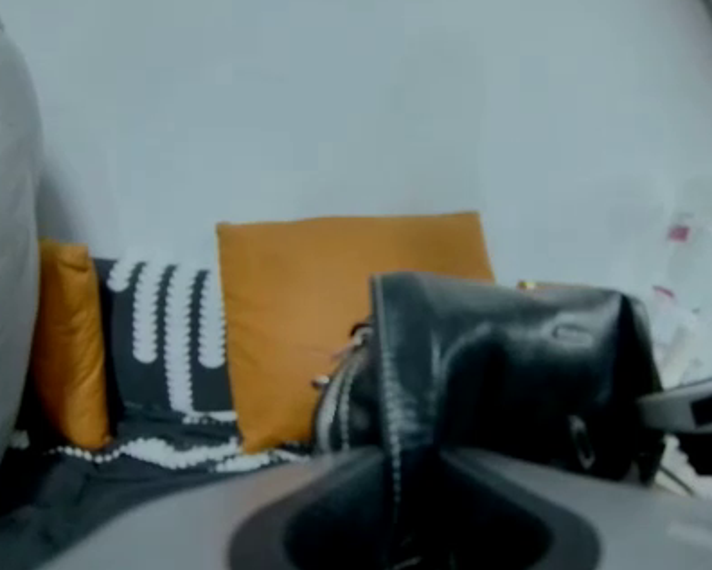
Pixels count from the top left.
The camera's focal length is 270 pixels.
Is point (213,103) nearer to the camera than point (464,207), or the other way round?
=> Looking at point (464,207) and point (213,103), what sits nearer the lens is point (213,103).
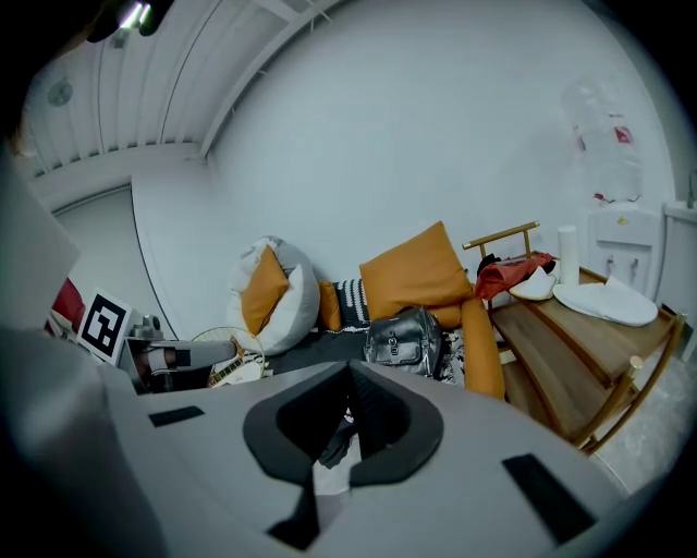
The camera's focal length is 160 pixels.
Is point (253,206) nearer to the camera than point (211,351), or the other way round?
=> Looking at point (211,351) and point (253,206), what sits nearer the lens is point (211,351).
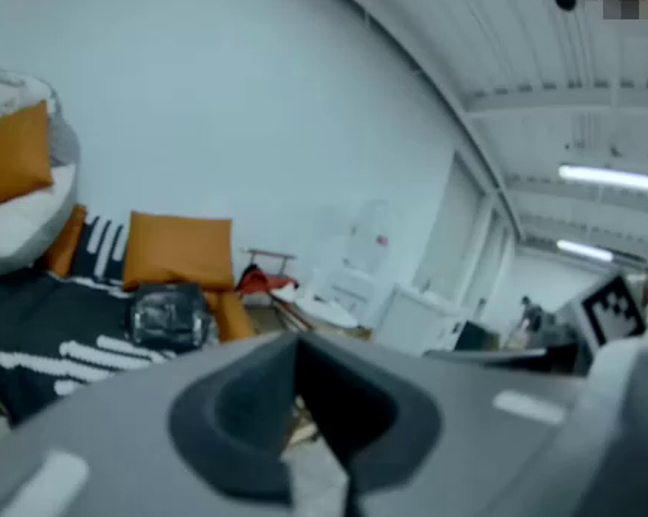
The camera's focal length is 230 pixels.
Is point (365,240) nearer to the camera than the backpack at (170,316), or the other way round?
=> Looking at the backpack at (170,316) and point (365,240), what sits nearer the lens is the backpack at (170,316).
